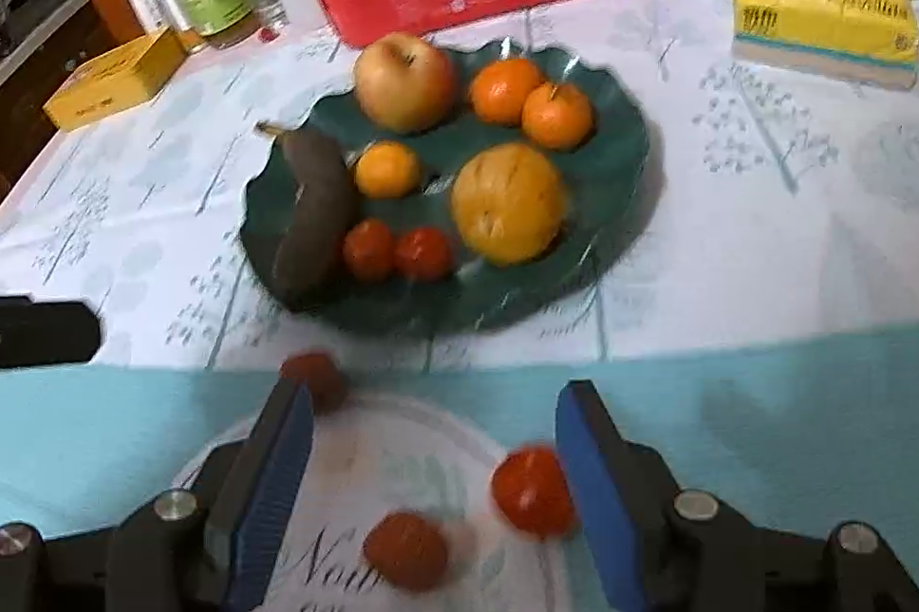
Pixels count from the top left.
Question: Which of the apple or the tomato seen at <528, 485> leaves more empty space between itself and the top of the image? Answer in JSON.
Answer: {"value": "the tomato"}

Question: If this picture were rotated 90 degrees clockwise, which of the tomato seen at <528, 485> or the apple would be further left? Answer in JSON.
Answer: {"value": "the tomato"}

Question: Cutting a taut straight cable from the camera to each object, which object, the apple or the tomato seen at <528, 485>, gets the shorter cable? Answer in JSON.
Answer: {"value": "the tomato"}

